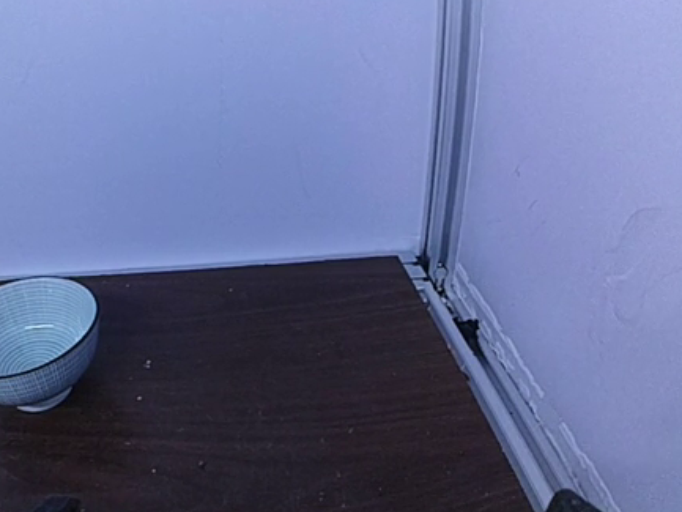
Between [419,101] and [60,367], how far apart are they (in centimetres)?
36.6

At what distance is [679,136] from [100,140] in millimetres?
430

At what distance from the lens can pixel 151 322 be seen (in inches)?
15.90

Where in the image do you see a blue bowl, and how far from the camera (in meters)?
(21, 339), 0.326 meters

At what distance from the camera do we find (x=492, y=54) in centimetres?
39.6

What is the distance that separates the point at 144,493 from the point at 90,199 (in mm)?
288

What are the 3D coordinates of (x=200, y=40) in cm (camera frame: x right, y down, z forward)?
(-11.3, -17.8, 40.4)

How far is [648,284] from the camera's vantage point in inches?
10.13

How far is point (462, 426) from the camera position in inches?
12.65

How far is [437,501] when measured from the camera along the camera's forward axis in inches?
10.67

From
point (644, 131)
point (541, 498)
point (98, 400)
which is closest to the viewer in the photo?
point (644, 131)

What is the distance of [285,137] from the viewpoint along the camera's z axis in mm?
461

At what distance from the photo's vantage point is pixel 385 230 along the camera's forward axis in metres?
0.526

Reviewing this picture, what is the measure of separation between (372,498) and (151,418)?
0.481ft

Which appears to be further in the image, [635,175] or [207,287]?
[207,287]

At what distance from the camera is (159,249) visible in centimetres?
48.6

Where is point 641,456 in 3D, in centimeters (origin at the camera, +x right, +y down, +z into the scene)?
(17.4, 11.4, 25.9)

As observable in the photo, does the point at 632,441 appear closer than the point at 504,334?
Yes
